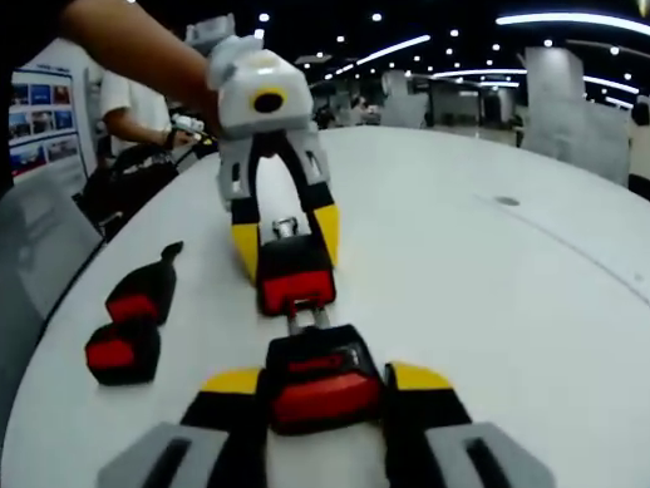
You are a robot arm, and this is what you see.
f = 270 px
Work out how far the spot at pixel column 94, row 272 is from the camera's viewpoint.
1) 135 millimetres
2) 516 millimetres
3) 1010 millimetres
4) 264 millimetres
4)
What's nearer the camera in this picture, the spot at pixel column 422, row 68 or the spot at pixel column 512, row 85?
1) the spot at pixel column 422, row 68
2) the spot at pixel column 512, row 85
2)
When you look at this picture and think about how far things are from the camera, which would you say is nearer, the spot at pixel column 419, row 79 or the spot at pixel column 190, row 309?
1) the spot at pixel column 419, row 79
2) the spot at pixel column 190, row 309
2)
